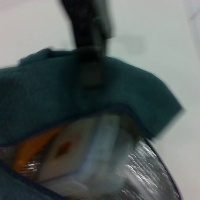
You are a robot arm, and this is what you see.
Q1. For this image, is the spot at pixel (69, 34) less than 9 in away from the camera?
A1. no

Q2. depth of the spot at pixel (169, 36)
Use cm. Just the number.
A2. 58.0

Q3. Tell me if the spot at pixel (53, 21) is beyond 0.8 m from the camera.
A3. no

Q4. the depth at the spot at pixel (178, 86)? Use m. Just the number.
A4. 0.526

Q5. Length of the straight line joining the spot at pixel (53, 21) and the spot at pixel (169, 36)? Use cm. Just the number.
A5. 26.5

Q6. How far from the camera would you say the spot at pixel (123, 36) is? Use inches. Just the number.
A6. 20.9

